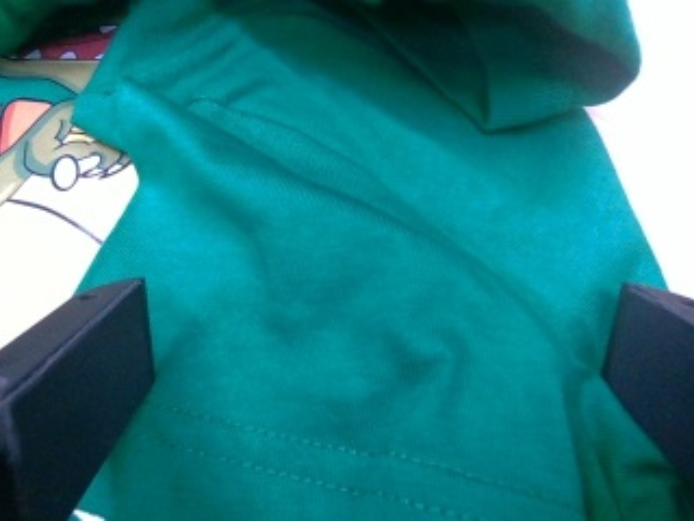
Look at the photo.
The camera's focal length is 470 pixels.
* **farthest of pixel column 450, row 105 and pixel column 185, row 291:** Pixel column 450, row 105
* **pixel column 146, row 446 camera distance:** 7cm
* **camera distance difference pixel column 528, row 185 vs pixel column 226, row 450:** 2cm
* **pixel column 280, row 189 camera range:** 9cm
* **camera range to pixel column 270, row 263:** 9cm
